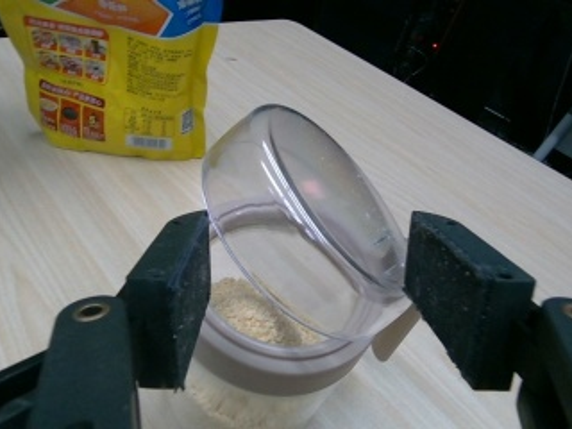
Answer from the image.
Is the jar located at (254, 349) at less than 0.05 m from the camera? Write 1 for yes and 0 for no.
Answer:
0
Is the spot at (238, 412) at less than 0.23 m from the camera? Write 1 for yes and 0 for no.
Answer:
1
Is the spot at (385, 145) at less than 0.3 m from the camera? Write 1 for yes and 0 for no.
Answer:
0
